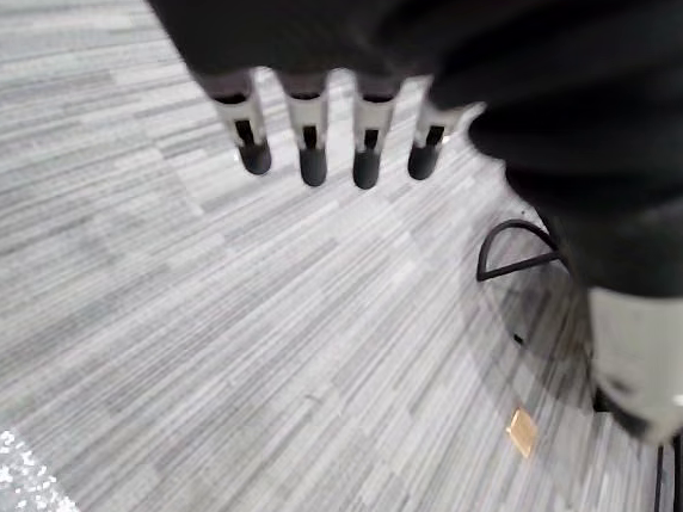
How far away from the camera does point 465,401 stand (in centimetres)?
91.4

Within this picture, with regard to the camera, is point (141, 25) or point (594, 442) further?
point (594, 442)

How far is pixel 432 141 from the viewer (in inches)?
4.72

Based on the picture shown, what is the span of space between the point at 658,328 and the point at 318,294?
26.74 inches

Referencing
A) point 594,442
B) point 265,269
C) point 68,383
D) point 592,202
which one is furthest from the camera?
point 594,442

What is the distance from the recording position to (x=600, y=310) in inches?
3.52

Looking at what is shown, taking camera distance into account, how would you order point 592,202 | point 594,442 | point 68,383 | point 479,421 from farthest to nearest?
point 594,442 > point 479,421 > point 68,383 > point 592,202

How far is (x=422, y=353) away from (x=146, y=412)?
1.963 feet

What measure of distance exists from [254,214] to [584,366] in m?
1.36

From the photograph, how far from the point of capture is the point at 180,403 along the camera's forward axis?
55.6 cm

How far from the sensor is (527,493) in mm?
939

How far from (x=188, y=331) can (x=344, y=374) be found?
12.53 inches

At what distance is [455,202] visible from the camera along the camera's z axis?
117.3cm

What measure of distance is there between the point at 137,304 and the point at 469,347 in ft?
2.68

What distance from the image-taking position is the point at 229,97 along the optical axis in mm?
98

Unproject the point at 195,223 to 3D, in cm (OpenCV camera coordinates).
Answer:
(-26.2, -5.8, 65.8)

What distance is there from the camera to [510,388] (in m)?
1.04

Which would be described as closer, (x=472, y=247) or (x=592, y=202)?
(x=592, y=202)

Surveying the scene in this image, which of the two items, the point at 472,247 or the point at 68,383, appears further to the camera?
the point at 472,247

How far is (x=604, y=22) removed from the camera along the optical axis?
0.121 ft

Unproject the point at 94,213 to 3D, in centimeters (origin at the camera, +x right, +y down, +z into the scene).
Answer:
(-38.2, -6.7, 57.3)

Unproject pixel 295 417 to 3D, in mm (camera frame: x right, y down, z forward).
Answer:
(-82, 293, 650)
